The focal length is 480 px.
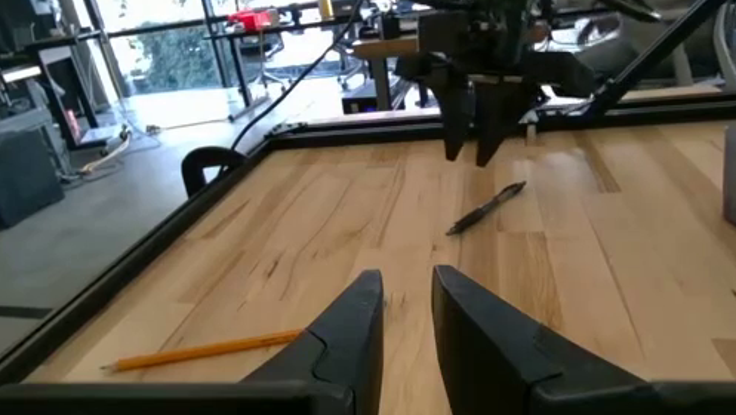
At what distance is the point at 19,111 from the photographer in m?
3.418

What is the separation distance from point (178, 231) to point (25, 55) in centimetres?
393.4

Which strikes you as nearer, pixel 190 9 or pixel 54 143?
pixel 54 143

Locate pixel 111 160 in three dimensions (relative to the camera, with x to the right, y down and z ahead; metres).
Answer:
(-2.167, -0.395, 4.000)

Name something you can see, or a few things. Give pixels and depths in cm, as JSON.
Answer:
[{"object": "pen", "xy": [489, 208], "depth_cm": 51.1}]

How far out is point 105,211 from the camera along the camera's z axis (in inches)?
119.35

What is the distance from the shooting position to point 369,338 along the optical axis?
0.072 metres

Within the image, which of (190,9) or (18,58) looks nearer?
(18,58)

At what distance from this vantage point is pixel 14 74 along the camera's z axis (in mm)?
3257

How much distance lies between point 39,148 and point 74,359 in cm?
352.2

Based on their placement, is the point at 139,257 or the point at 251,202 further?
the point at 251,202

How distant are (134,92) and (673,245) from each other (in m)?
4.765

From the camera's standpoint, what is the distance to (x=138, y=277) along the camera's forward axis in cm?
48.4

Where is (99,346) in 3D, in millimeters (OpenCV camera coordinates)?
(-222, 115, 391)

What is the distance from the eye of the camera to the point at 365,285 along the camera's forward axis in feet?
0.308

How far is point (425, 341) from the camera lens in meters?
0.346

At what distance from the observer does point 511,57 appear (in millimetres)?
397

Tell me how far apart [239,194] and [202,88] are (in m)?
3.973
